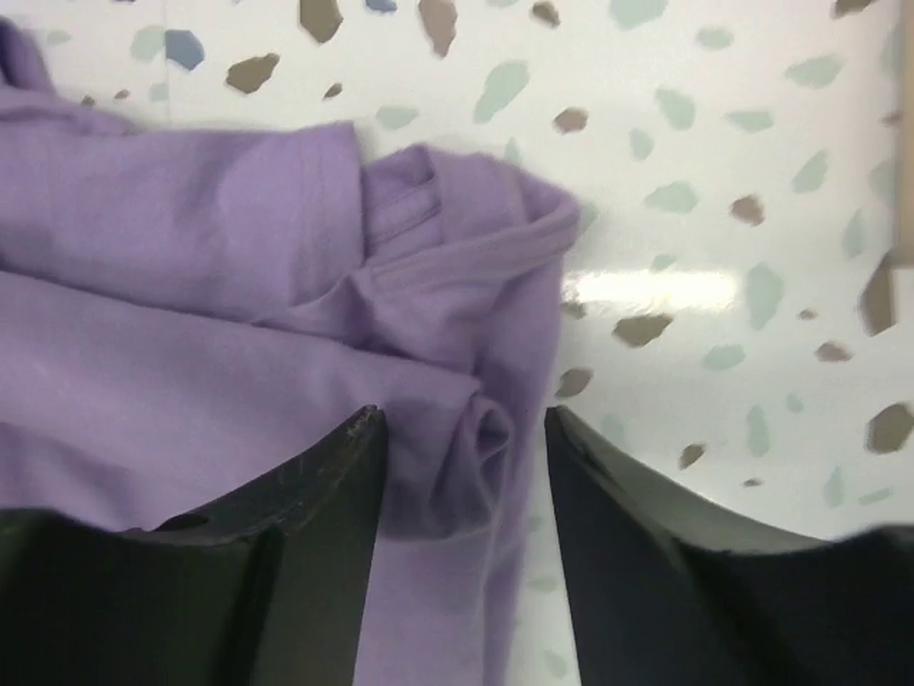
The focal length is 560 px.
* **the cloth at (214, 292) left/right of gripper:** left
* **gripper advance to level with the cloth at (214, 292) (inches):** 2.1
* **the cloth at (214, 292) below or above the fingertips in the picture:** above
